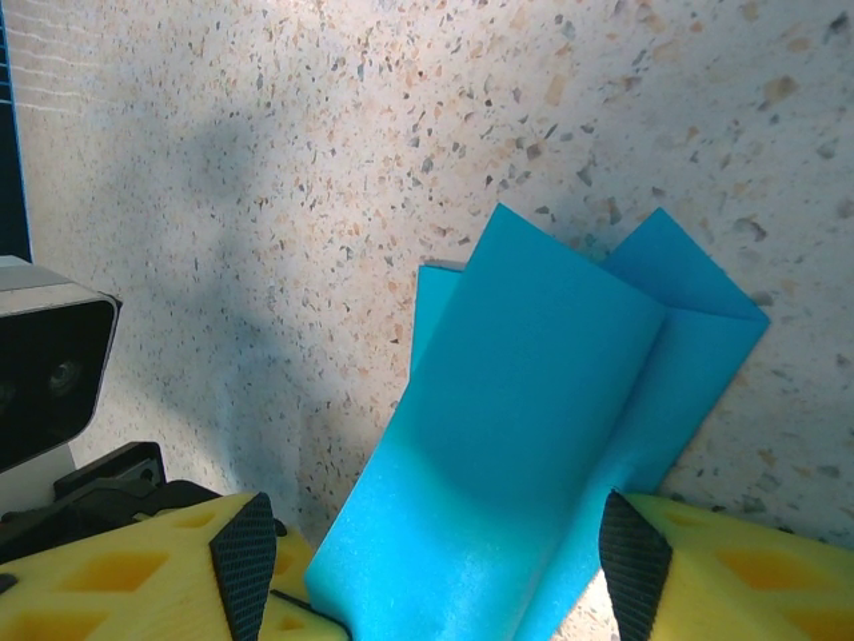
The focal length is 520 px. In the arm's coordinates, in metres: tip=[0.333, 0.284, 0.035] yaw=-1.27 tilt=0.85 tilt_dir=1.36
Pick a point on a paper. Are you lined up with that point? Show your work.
Paper: pixel (565, 379)
Going straight down, the gripper lands at: (457, 510)
Offset right in the image ≈ 0.018 m
Offset up in the image ≈ 0.026 m
Image right, in the arm's axes = (cos(yaw), sin(yaw)) = (cos(-1.27), sin(-1.27)) = (0.296, -0.955)
Image up, in the arm's axes = (-sin(yaw), cos(yaw)) = (0.955, 0.296)
Move = offset right · image right + offset up · image up = 0.018 · (0.296, -0.955) + 0.026 · (0.955, 0.296) = (0.030, -0.009) m
Goal = tip + move = (0.333, 0.284) + (0.030, -0.009) = (0.363, 0.275) m
Distance to move = √(0.030² + (-0.009)²) = 0.031 m
Lined up (within 0.02 m)? 0.031 ≥ 0.02, so no
